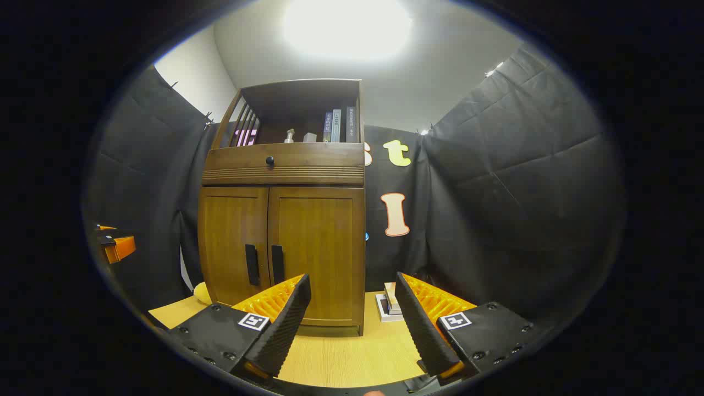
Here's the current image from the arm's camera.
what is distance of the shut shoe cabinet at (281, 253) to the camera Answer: 45.2 cm
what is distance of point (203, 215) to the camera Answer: 44.0 cm
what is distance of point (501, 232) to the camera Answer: 56.6 cm
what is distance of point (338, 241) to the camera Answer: 48.6 cm
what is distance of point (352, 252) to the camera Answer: 48.5 cm
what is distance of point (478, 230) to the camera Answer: 72.3 cm
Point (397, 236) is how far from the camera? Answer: 118.7 cm
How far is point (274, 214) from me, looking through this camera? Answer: 47.8 cm
